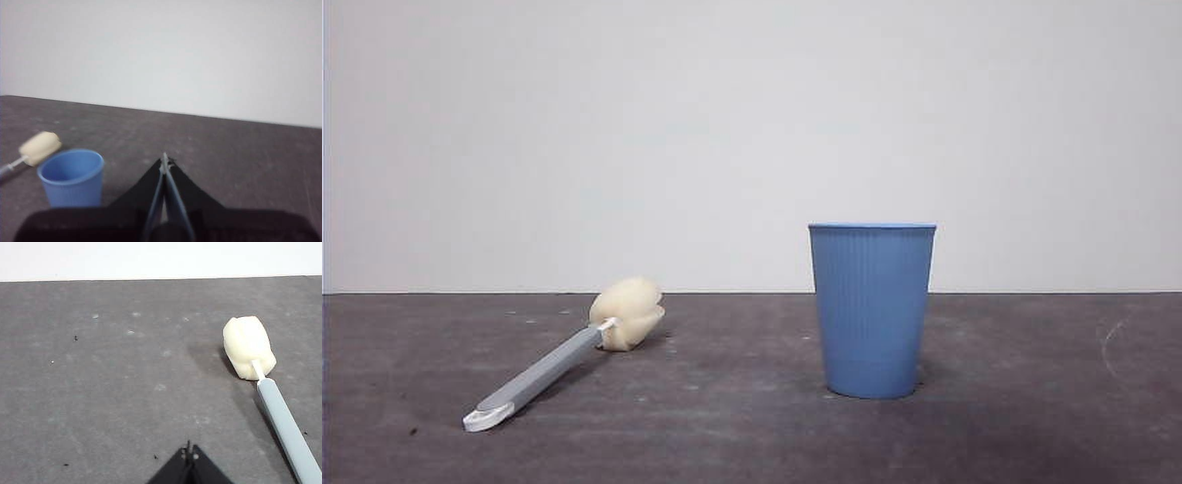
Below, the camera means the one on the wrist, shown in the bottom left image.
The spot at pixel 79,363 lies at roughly 0.441 metres from the camera.
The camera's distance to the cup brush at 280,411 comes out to 0.318 metres.
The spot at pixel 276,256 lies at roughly 0.783 metres from the camera.
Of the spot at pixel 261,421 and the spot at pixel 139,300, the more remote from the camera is the spot at pixel 139,300.
